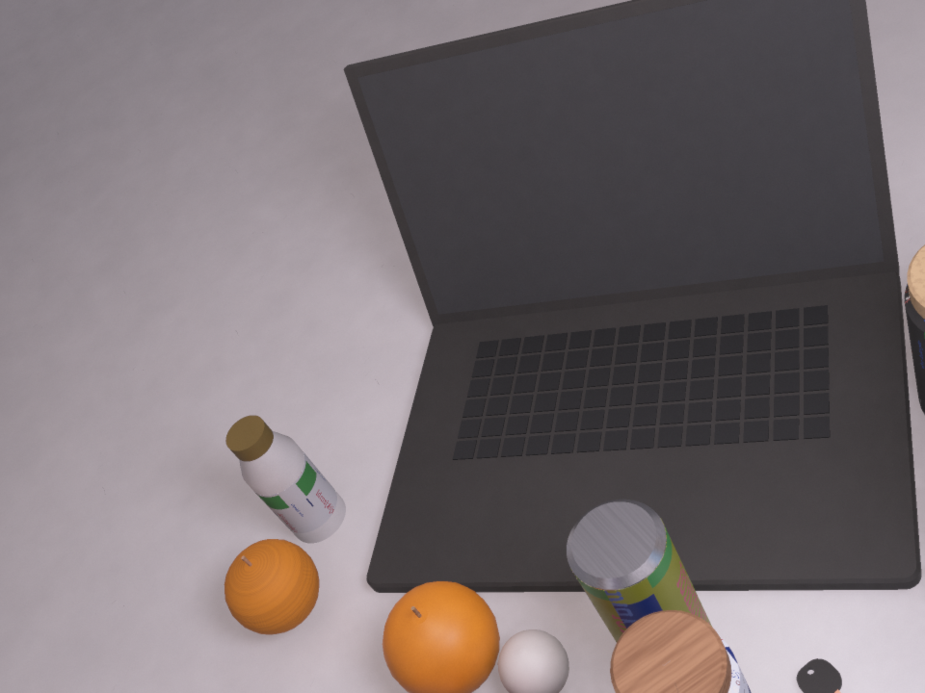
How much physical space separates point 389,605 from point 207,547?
18.0 cm

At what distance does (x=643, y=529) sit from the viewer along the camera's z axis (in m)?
0.565

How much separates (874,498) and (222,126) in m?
0.879

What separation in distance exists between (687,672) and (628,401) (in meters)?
0.292

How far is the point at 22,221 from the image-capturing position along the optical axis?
51.67 inches

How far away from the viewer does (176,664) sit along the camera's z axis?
0.797m

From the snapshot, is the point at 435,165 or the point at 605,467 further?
the point at 435,165

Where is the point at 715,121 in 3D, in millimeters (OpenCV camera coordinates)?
(171, -152, 747)

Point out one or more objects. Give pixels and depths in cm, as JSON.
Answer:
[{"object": "bottle", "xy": [286, 479], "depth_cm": 77.0}, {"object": "ball", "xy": [533, 663], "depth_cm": 64.6}]

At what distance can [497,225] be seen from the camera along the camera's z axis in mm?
840

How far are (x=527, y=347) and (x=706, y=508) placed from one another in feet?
0.682

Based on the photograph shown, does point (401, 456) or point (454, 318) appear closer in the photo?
point (401, 456)

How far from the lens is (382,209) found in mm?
1057

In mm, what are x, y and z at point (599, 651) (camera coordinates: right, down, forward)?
(84, 187, 679)

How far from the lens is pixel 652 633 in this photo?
52.8 cm

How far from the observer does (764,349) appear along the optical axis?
763 mm

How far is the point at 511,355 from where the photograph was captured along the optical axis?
852mm

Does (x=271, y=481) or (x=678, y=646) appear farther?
(x=271, y=481)
